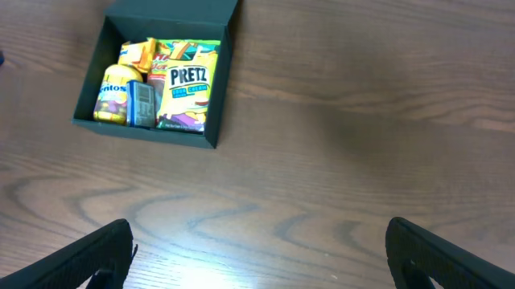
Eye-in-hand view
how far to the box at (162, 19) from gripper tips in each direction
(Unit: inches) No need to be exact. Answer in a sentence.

Head 6 inches to the left, 3 inches up and 15 inches forward.

